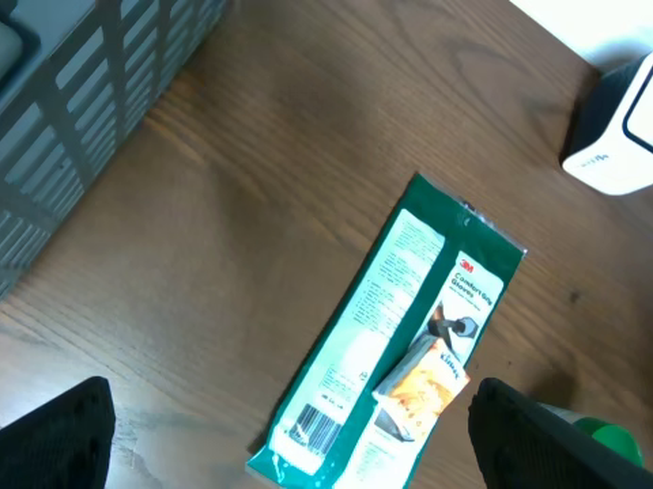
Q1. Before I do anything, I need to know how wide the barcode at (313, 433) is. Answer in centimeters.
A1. The barcode at (313, 433): about 3.7 centimeters.

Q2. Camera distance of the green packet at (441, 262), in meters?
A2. Around 0.415 meters.

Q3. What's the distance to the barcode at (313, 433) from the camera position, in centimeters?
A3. It's about 36.0 centimeters away.

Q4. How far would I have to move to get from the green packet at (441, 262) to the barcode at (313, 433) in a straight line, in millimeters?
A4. About 192 millimeters apart.

